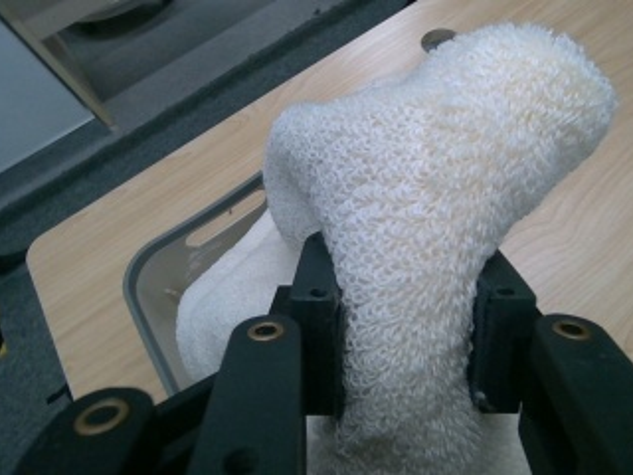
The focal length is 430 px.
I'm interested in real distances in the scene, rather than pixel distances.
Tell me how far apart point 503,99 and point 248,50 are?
5.156 feet

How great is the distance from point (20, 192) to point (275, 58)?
0.92 meters

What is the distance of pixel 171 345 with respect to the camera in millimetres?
345

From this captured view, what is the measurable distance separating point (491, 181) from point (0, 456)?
4.380 ft

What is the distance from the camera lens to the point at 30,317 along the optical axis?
1.20 meters

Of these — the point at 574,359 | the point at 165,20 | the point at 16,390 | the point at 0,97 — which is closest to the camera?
the point at 574,359

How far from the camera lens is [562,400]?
58mm

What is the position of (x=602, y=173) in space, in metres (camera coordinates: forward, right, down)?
(0.399, 0.281, -0.063)

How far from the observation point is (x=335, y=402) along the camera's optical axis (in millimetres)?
83

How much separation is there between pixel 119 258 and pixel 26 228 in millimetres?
1124

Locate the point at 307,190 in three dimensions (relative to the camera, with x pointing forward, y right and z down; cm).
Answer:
(9.5, -0.2, -1.0)

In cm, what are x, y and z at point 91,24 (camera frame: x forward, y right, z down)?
(174.5, -88.1, -84.0)

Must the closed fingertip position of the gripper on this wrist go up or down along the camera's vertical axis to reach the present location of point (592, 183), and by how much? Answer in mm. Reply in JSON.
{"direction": "up", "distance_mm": 60}

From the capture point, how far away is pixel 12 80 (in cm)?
123.5

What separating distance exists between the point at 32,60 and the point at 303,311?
58.06 inches

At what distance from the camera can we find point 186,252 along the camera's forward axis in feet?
1.27

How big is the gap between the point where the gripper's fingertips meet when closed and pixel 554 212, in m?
0.35

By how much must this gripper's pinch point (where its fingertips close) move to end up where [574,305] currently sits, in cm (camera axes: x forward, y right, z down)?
(23.8, 20.2, 5.2)

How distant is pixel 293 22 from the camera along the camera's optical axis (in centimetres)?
152.7

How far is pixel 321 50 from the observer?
147.3 cm

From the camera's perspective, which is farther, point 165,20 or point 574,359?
point 165,20

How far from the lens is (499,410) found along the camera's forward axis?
8.2 centimetres

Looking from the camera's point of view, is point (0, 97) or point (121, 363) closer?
point (121, 363)

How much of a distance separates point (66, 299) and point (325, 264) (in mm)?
458

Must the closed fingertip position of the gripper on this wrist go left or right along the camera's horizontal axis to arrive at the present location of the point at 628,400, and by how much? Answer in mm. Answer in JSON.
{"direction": "right", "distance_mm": 22}

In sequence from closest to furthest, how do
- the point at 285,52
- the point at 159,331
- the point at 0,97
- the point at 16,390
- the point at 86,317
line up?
the point at 159,331
the point at 86,317
the point at 16,390
the point at 0,97
the point at 285,52
